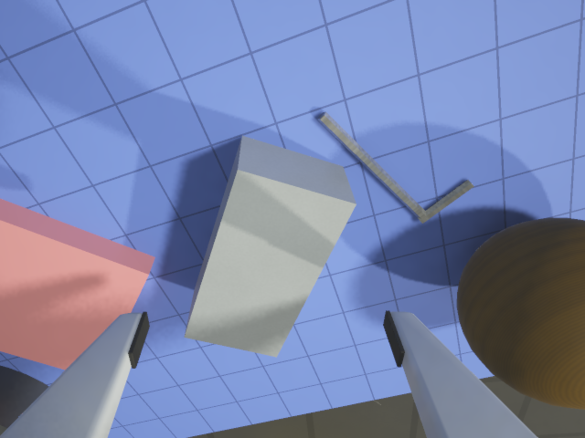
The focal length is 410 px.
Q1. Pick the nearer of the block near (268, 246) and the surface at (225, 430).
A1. The block near (268, 246).

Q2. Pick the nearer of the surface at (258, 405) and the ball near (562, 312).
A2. The ball near (562, 312).

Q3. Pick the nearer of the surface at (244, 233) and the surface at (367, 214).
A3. The surface at (244, 233).

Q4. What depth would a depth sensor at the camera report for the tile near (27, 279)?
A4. 0.140 m.

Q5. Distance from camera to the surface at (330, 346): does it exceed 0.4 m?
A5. No.

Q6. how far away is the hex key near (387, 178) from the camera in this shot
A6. 0.134 m.

